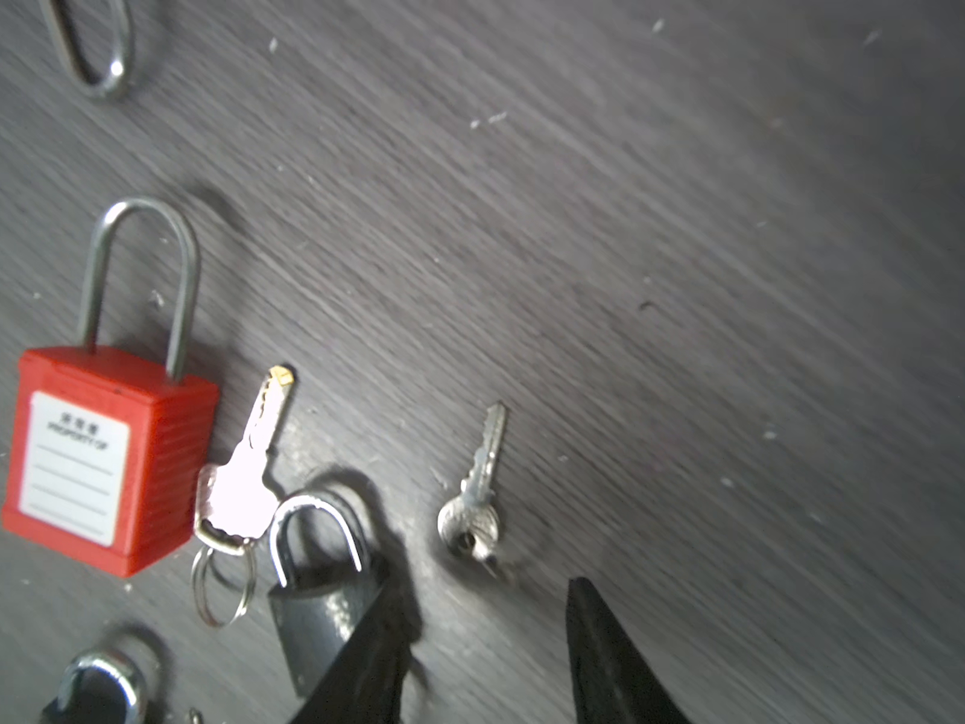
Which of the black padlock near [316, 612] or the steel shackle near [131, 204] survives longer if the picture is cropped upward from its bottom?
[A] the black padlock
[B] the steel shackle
[B]

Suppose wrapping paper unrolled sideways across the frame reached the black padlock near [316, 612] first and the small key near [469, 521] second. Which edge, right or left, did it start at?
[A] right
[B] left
[B]

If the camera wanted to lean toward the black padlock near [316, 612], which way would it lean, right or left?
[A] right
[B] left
[B]

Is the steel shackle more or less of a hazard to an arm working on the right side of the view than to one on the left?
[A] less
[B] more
[A]

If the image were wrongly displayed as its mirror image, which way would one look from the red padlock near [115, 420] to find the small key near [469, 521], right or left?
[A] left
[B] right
[A]

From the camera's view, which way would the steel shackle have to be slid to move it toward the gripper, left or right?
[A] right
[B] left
[A]

